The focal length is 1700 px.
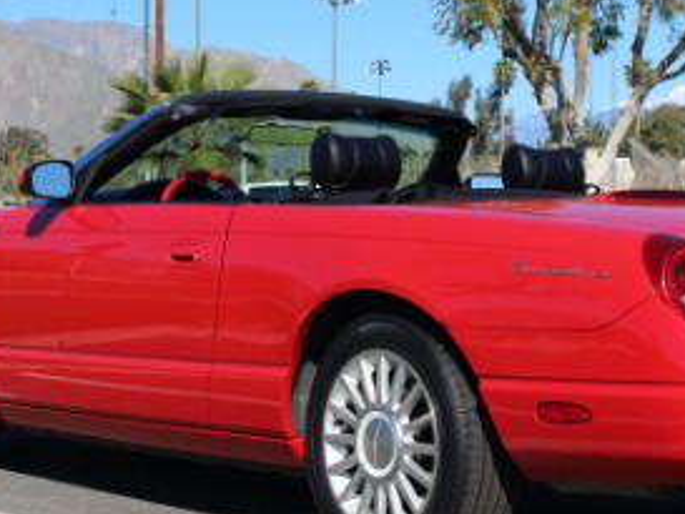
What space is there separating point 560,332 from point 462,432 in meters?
0.45

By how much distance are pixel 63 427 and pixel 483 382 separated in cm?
229

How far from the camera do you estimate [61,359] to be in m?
6.49

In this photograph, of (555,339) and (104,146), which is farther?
(104,146)

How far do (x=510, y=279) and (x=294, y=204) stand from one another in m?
1.09

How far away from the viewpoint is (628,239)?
4.69 m

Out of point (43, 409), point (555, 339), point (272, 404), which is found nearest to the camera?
point (555, 339)

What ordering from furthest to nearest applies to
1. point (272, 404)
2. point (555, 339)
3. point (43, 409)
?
point (43, 409) → point (272, 404) → point (555, 339)

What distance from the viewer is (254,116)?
263 inches

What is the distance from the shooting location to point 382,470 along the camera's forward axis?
5220 millimetres

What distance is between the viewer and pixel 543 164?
6437mm

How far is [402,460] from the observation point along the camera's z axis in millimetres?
5154

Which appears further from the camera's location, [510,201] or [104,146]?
[104,146]

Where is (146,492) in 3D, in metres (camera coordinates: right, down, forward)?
(-0.78, 0.94, 6.81)

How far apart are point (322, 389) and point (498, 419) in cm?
75

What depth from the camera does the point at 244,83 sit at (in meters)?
27.6

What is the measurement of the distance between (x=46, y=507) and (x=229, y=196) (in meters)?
1.35

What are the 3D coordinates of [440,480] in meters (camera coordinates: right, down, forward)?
(0.29, 0.66, 4.99)

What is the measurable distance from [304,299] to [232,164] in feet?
5.23

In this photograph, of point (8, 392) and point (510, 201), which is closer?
point (510, 201)

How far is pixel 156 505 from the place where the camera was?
6.49 meters

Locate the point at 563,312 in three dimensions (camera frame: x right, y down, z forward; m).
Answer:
(0.61, 0.15, 4.71)

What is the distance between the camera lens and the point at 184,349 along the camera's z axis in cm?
589
